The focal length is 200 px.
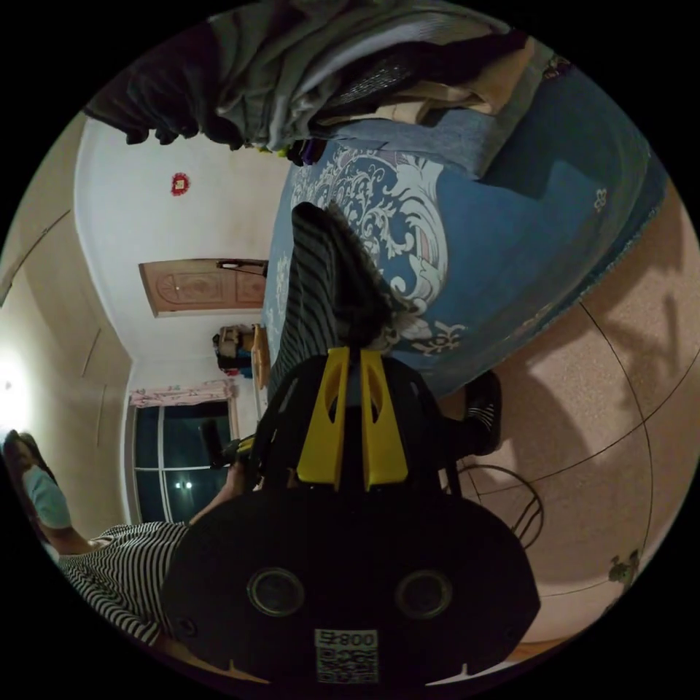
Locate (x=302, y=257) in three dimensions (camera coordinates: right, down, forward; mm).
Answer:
(-91, -179, 343)

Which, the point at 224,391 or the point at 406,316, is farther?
the point at 224,391

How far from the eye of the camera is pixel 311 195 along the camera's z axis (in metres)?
0.449

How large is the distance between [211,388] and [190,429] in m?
0.913

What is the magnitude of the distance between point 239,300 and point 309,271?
3.391 meters

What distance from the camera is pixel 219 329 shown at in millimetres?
3286

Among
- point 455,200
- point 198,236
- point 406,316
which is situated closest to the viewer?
point 455,200

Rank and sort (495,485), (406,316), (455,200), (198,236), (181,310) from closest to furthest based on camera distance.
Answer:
(455,200) → (406,316) → (495,485) → (198,236) → (181,310)

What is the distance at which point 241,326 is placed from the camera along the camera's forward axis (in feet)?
11.259

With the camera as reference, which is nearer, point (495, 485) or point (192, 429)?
point (495, 485)

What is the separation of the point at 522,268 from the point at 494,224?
0.151 ft

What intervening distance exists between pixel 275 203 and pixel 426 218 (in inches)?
109.52

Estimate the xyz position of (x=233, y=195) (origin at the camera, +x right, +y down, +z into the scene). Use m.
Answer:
(-1.403, -1.908, 1.733)

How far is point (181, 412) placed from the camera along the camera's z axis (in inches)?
121.01

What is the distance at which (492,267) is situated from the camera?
0.139m

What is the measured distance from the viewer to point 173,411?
9.851ft

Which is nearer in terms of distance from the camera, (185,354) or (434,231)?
(434,231)

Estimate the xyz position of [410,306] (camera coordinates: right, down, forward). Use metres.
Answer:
(0.061, -0.051, 0.202)

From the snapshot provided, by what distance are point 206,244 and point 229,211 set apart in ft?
1.867

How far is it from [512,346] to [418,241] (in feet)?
0.887

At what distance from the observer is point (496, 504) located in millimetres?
558

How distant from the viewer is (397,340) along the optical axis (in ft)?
0.774

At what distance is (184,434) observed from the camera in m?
2.902
